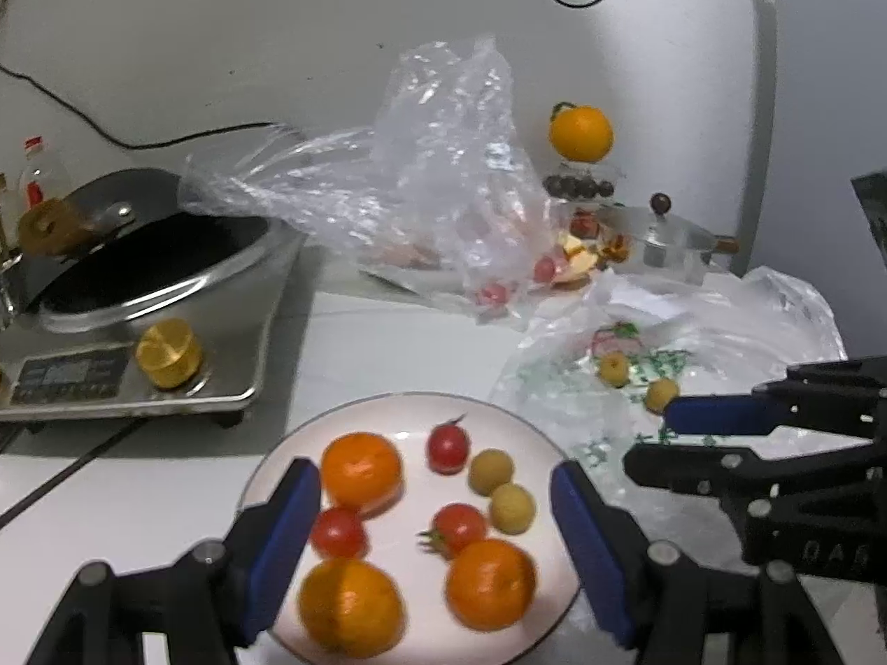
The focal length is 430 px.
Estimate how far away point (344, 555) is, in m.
0.186
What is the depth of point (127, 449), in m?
0.265
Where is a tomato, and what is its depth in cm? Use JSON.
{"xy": [459, 524], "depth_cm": 19.1}
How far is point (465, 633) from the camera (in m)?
0.160
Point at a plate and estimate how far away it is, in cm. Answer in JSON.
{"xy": [436, 654], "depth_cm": 15.0}
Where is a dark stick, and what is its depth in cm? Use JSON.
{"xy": [110, 442], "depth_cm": 26.6}
